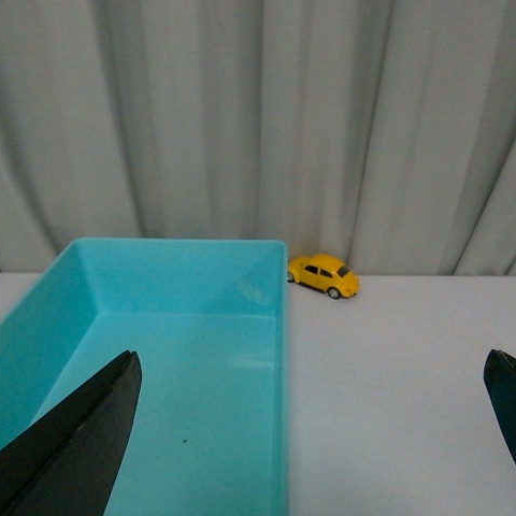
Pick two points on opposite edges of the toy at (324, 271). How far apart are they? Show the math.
True size ≈ 4.7 cm
Edge pixels: (318, 289), (331, 256)
Size in the image = √((331 − 318)² + (289 − 256)²) = 35 px
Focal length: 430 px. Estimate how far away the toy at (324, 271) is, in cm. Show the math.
Distance = focal length × true size / size in the image = 430 × 4.7 / 35 = 57.7 cm
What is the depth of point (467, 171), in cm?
50.8
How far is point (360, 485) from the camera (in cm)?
34.7
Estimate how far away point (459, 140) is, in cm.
48.5
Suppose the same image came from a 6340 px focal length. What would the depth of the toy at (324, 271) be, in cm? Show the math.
Distance = focal length × true size / size in the image = 6340 × 4.7 / 35 = 851.4 cm
